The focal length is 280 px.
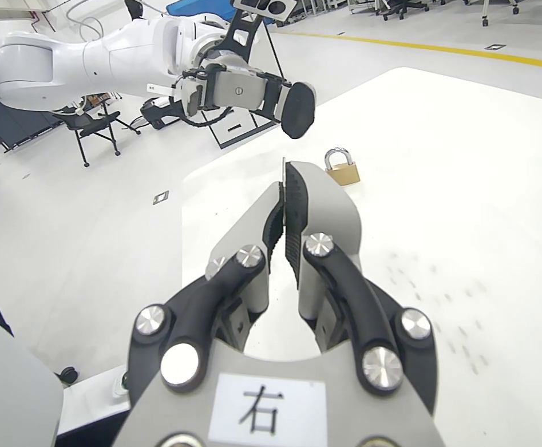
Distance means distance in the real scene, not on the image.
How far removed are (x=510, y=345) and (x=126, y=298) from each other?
5.747 feet

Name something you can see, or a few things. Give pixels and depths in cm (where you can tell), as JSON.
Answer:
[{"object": "brass padlock", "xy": [343, 168], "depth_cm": 37.9}, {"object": "key", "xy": [284, 172]}]

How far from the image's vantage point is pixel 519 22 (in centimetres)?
203.0

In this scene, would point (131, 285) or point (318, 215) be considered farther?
point (131, 285)

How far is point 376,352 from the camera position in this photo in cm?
6.3

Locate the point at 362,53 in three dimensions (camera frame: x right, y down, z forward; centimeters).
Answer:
(108.1, -193.6, 287.5)

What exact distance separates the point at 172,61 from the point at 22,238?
340.4 cm

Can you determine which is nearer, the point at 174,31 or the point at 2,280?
the point at 174,31

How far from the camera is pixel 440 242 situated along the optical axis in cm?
27.8

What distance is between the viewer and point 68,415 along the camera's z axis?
67.7 cm

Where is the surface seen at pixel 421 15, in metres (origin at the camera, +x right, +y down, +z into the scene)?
(1.965, -2.652, 3.082)

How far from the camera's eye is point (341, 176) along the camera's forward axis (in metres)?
0.39

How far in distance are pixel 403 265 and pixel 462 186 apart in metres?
0.13

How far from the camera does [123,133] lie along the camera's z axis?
418.7cm

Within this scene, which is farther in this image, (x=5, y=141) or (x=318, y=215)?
(x=5, y=141)

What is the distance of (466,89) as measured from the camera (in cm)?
43.5

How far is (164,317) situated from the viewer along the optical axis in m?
0.07

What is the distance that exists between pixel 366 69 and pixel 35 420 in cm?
308.3
